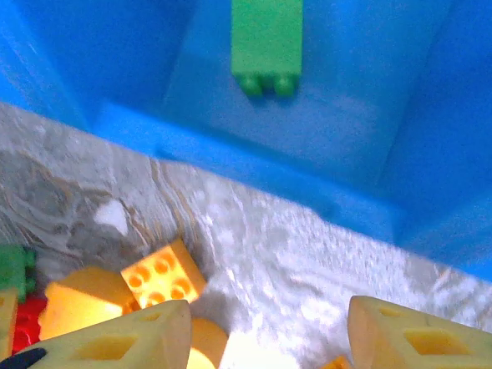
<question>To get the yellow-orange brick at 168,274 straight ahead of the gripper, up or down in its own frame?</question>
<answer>Down.</answer>
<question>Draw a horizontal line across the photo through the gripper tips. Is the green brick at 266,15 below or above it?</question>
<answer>Above.</answer>
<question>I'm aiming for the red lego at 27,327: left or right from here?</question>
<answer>Left.</answer>
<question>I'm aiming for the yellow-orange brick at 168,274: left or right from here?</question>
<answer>Left.</answer>
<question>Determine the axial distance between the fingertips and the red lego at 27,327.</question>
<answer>60 mm.</answer>
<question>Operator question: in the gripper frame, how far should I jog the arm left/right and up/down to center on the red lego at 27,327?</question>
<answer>133 mm left and 72 mm down.</answer>
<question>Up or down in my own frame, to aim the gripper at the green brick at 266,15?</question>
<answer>Up.</answer>
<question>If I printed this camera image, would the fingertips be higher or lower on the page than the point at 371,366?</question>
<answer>Higher.</answer>
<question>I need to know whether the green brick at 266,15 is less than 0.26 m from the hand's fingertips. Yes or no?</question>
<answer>Yes.</answer>
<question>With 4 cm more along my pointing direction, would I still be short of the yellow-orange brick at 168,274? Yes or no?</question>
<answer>Yes.</answer>
